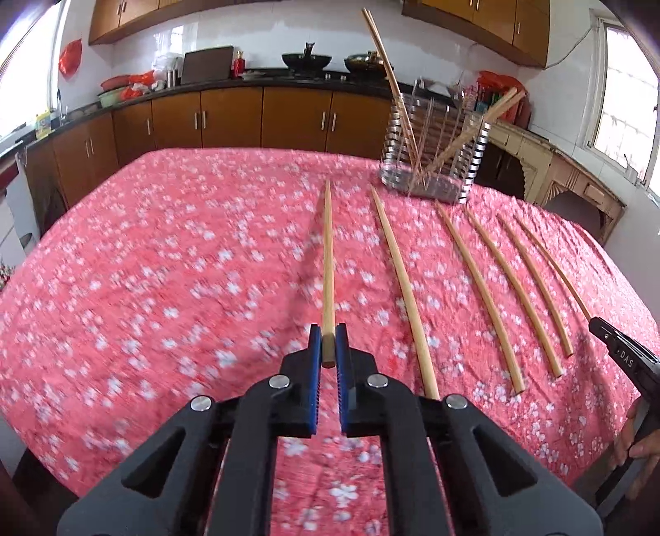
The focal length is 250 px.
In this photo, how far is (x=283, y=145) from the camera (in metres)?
1.328

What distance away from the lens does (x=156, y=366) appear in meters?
0.113

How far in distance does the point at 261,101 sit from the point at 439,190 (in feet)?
4.121

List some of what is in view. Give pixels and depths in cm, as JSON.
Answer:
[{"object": "pink floral cloth", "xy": [165, 268], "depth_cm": 17.0}]

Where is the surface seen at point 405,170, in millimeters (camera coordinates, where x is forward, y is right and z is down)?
(313, 102, -131)

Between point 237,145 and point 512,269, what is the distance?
4.885ft

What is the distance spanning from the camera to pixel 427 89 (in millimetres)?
284

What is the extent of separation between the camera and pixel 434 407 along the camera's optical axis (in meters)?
0.061

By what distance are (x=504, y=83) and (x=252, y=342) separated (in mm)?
2218

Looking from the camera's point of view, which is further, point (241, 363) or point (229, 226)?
point (229, 226)

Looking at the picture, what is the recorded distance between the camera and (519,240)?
11.57 inches

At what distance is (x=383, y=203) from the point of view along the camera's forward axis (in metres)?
0.295

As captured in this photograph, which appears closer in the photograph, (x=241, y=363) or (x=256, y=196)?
(x=241, y=363)

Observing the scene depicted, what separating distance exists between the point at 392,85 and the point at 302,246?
0.765ft

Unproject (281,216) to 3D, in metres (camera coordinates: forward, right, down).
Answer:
(0.244, -0.047, -0.050)

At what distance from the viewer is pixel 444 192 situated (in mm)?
323

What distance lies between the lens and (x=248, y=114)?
3.881 feet

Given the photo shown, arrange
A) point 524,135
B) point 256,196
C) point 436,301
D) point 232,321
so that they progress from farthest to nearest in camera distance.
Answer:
1. point 524,135
2. point 256,196
3. point 436,301
4. point 232,321
